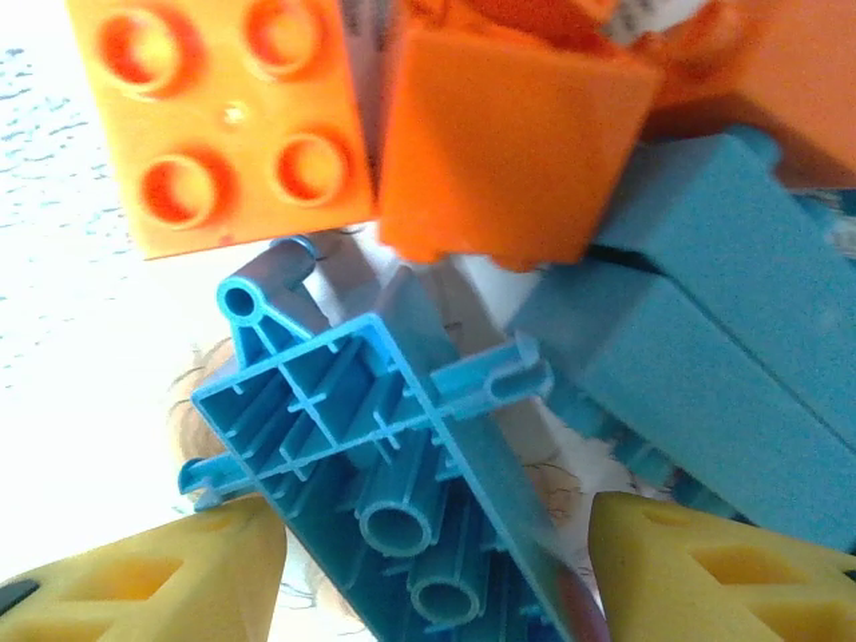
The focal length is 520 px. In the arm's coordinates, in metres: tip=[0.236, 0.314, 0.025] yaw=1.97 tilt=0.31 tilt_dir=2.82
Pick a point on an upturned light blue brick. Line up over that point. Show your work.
Upturned light blue brick: pixel (389, 456)
Going straight down, the gripper lands at: (438, 519)
Error right in the image ≈ -0.009 m
Error up in the image ≈ 0.019 m
Image right, in the arm's axes = (cos(yaw), sin(yaw)) = (cos(1.97), sin(1.97)) = (-0.389, 0.921)
Image up, in the arm's axes = (-sin(yaw), cos(yaw)) = (-0.921, -0.389)
Move = error right × image right + error up × image up = -0.009 × (-0.389, 0.921) + 0.019 × (-0.921, -0.389) = (-0.014, -0.016) m
New position = tip + move = (0.236, 0.314) + (-0.014, -0.016) = (0.222, 0.298) m
Distance to move = √((-0.014)² + (-0.016)²) = 0.021 m
Lined up before moving (within 0.02 m)? 0.021 ≥ 0.02, so no
